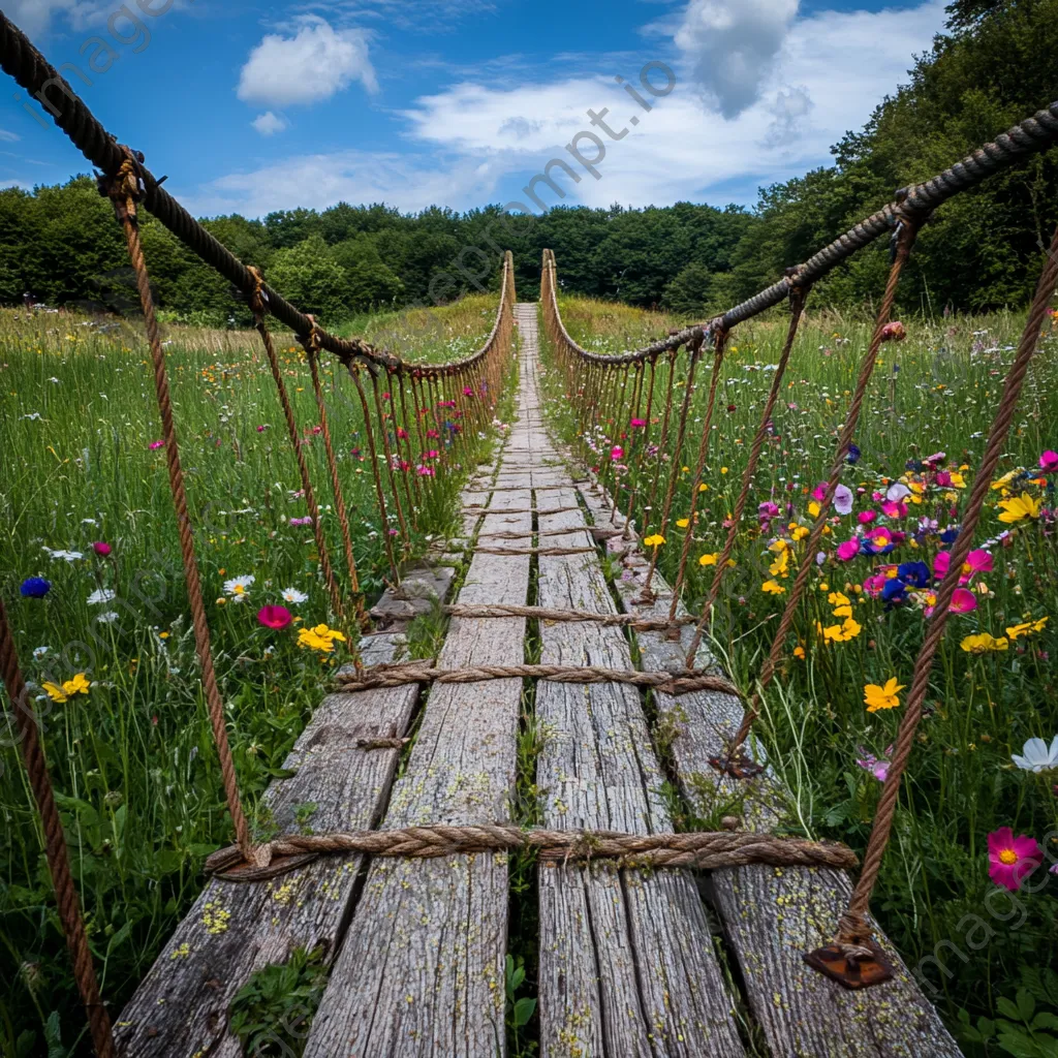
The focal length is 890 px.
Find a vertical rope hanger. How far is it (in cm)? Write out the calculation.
Pixel: (216, 708)
Opposite edges: (126, 147), (248, 856)
Size in the image = sqrt((248 - 126)**2 + (856 - 147)**2) = 719 px
Actual size ~ 101.5 cm
Distance from the camera = focal length * actual size / size in the image = 890 * 101.5 / 719 = 125.6 cm
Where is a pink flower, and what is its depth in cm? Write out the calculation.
Pixel: (1012, 857)
Opposite edges: (1010, 891), (1013, 831)
Size in the image = sqrt((1013 - 1010)**2 + (891 - 831)**2) = 60 px
Actual size ~ 7.5 cm
Distance from the camera = focal length * actual size / size in the image = 890 * 7.5 / 60 = 111.2 cm
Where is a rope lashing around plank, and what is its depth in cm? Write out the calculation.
Pixel: (555, 849)
Opposite edges: (221, 849), (850, 849)
Size in the image = 850 - 221 = 629 px
Actual size ~ 99.6 cm
Distance from the camera = focal length * actual size / size in the image = 890 * 99.6 / 629 = 140.9 cm
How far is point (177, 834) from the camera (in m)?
1.44
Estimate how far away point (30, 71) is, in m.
0.98
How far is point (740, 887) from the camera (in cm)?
133.7
